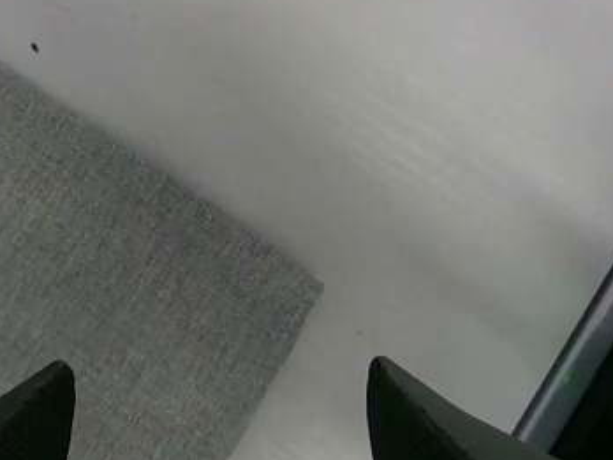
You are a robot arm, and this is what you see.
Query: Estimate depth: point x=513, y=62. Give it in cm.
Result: 21.6 cm.
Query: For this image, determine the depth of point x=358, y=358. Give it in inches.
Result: 7.7 in.
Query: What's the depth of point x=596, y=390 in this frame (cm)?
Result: 20.9 cm.
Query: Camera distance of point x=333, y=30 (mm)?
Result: 203 mm.
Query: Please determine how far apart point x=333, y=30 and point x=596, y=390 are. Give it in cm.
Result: 12.9 cm.
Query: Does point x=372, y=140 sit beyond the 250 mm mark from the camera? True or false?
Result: False.
